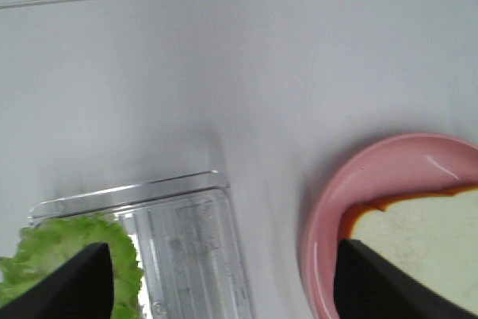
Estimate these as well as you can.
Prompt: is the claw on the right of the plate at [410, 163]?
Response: no

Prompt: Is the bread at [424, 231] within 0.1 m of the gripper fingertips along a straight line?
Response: no

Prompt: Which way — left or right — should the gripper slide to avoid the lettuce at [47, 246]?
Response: right

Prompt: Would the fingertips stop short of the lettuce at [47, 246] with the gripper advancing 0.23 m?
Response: no

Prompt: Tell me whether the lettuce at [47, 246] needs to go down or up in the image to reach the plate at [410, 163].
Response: up

